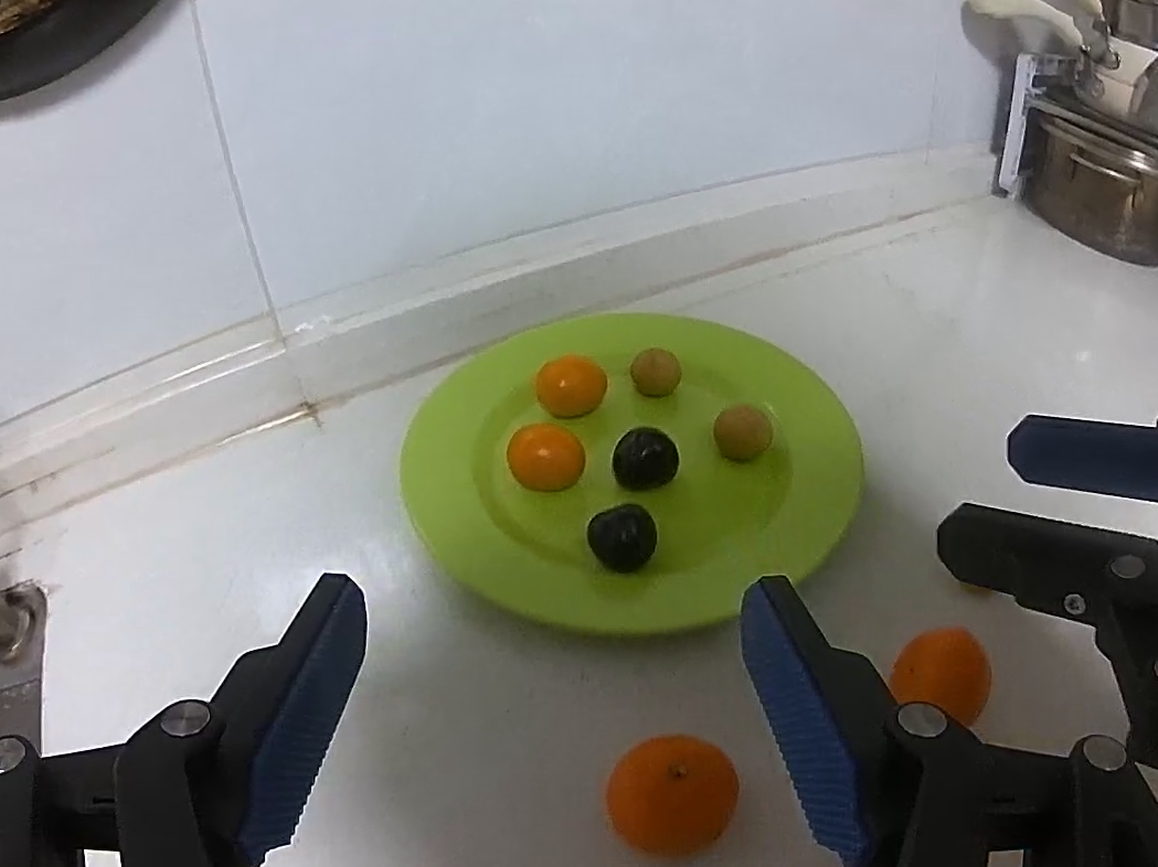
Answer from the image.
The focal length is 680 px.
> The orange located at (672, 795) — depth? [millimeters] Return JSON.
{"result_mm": 175}
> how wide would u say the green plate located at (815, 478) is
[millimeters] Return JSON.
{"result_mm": 217}
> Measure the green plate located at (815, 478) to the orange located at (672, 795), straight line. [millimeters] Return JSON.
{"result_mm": 170}
